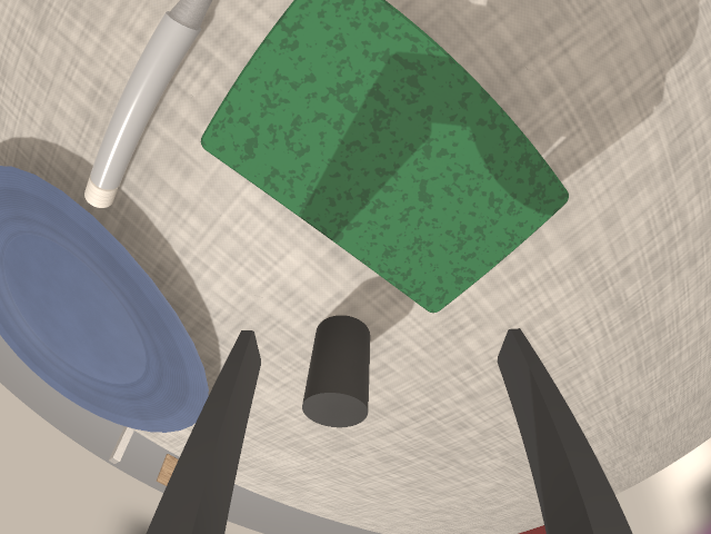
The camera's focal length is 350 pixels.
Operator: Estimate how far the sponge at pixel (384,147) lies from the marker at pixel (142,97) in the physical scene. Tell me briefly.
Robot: approx 3.9 in
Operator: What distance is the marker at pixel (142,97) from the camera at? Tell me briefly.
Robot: Roughly 4.3 in from the viewpoint.
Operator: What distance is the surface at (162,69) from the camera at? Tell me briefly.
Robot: 4.1 in or so.
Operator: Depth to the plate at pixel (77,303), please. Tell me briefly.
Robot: Close to 7.5 in.
